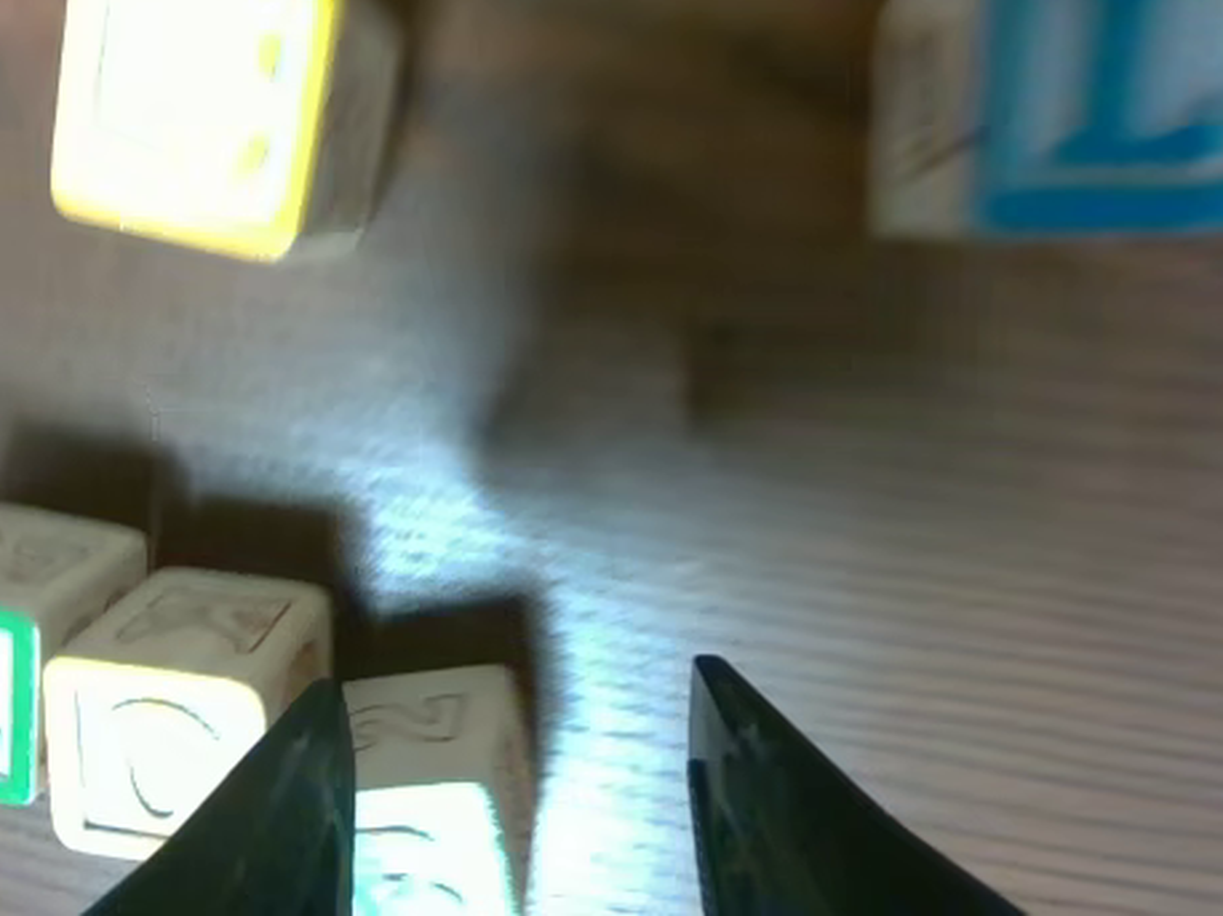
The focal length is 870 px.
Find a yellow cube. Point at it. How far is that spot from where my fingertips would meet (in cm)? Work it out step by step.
Where the fingertips would meet: at (494, 749), depth: about 9.5 cm
Yellow cube: at (228, 60), depth: about 9.2 cm
Ahead = object depth - fingertip depth = 9.2 - 9.5 = -0.3 cm
Right of the fingertips: about -2.8 cm
Down from the fingertips: about -7.4 cm
Distance = sqrt(ahead^2 + right^2 + down^2) = sqrt((-0.3)^2 + (-2.8)^2 + (-7.4)^2) = 7.9 cm
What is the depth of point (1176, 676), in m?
0.125
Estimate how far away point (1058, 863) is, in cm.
13.4
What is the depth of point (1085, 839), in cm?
13.3
